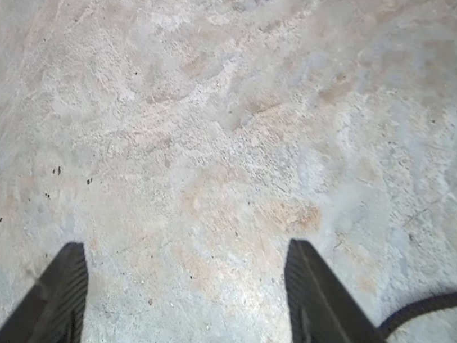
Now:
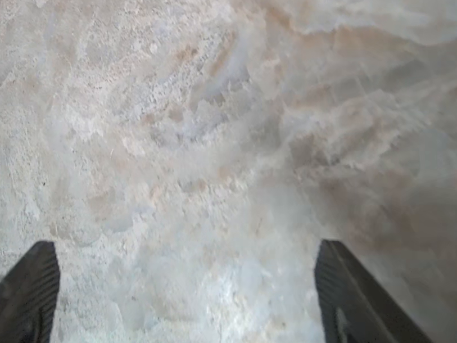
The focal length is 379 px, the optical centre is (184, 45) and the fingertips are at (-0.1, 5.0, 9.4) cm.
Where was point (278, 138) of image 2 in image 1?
out of view
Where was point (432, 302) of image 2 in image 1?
[431, 26]
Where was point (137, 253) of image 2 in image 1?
[230, 83]
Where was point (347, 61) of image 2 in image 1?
out of view
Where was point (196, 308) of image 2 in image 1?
[282, 95]
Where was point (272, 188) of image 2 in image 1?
[329, 6]
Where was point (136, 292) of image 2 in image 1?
[232, 107]
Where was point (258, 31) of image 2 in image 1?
out of view
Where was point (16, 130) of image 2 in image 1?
[101, 47]
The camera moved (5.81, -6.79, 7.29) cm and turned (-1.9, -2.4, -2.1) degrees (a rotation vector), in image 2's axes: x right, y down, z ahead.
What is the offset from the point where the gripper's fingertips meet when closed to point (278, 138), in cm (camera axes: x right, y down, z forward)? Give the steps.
Same point in image 1: out of view, so can't triangulate
Depth ≈ 12.9 cm
Right of the camera ≈ 3.2 cm
Down from the camera ≈ 2.9 cm
Offset = (right, down, depth) - fingertips = (3.2, 2.9, 12.9) - (-0.1, 5.0, 9.4) = (3.3, -2.1, 3.5) cm
Between the fingers? no
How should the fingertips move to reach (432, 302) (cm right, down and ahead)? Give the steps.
Same point in image 1: (431, 26)
Lens distortion: small
Without the rotation = (431, 26) rotated by (1.9, 2.4, 2.1) degrees = (456, 22)
Disparity in y = 22 - 302 = -280 px
Pixels from centre = 22 - 45 = -23 px
Depth = (focal length × move down - pixels from centre × move ahead) / disparity = (379 × (-6.79) - (-23) × 7.29) / (-280) = (-2573.41 - (-167.67)) / (-280) = -2405.74 / (-280) = 8.6 cm
Right of the camera ≈ 5.6 cm
Down from the camera ≈ 5.4 cm
Offset = (right, down, depth) - fingertips = (5.6, 5.4, 8.6) - (-0.1, 5.0, 9.4) = (5.7, 0.4, -0.8) cm
Between the fingers? no
